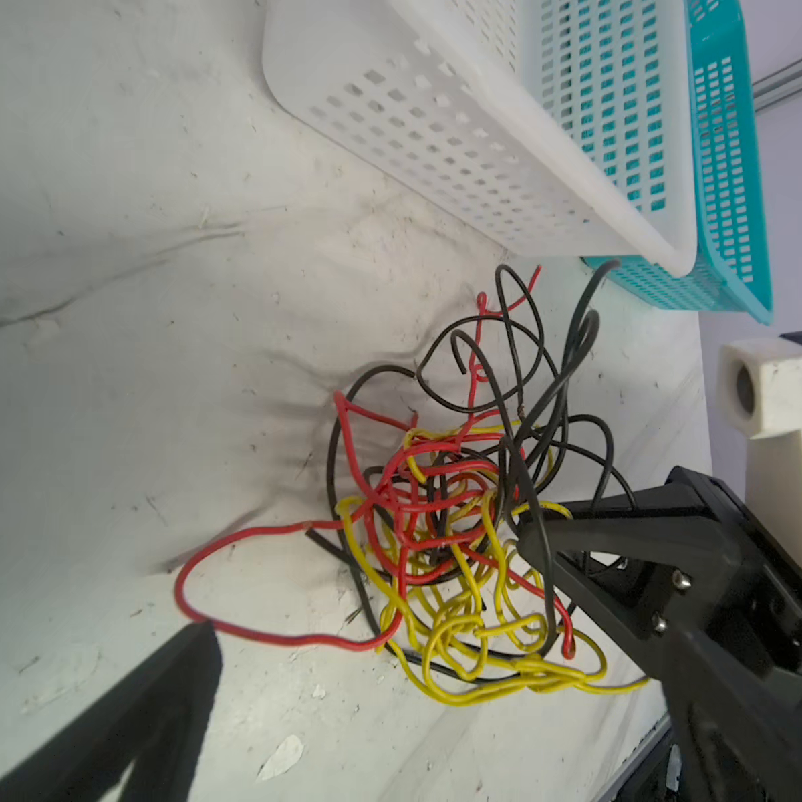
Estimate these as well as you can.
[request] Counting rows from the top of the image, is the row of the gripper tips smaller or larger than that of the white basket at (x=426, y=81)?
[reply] larger
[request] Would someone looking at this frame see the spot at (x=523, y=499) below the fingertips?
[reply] no
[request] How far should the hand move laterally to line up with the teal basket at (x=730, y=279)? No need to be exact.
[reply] right: 9 in
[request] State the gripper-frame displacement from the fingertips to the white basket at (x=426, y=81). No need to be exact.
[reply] left: 0 in, up: 4 in and forward: 5 in
